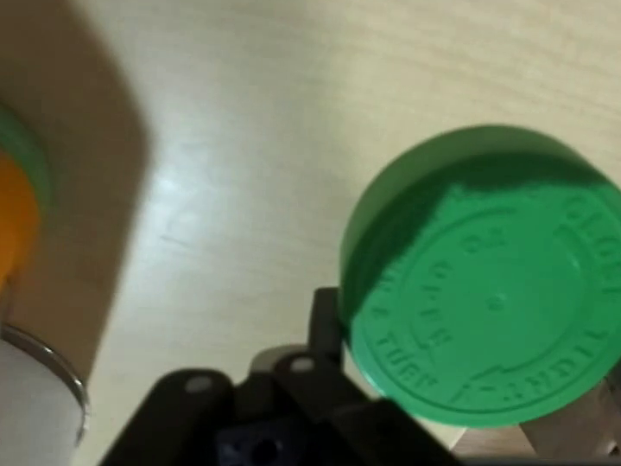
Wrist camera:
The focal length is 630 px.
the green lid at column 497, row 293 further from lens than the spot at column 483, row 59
No
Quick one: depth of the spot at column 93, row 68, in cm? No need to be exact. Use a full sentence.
From the viewpoint of this photo, the spot at column 93, row 68 is 28 cm away.
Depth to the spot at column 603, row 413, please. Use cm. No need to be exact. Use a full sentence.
Relative to the camera, the spot at column 603, row 413 sits at a depth of 41 cm.
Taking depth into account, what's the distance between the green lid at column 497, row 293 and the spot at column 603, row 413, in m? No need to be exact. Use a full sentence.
The direct distance between the green lid at column 497, row 293 and the spot at column 603, row 413 works out to 0.34 m.
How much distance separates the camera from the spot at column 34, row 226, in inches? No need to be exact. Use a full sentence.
The depth of the spot at column 34, row 226 is 10 in.
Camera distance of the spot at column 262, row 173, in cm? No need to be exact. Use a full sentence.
In this image, the depth of the spot at column 262, row 173 is roughly 31 cm.
